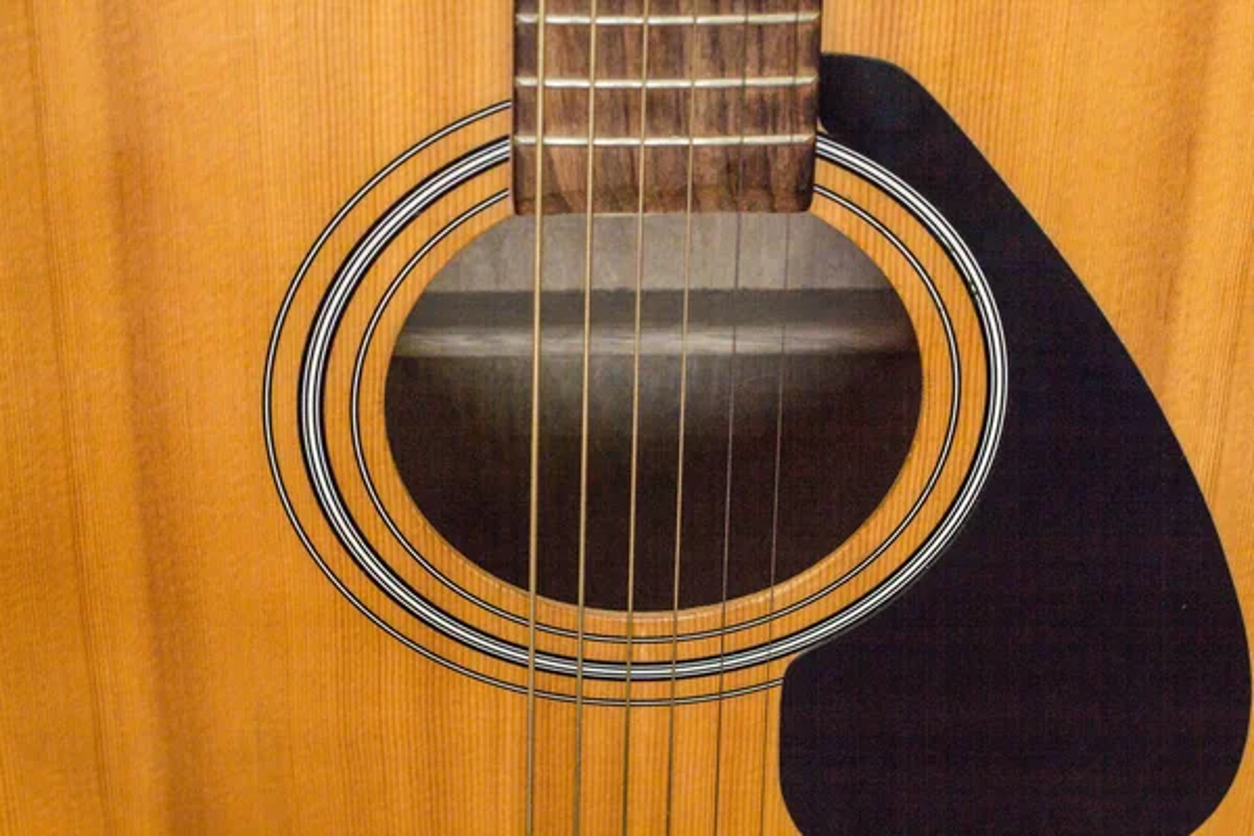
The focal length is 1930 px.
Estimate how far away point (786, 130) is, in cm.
35.1
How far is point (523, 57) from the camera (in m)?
0.346
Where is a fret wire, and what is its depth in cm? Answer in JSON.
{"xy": [671, 19], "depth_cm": 34.4}
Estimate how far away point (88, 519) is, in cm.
37.5
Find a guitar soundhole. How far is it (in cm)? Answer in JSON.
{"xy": [724, 404], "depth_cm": 39.2}
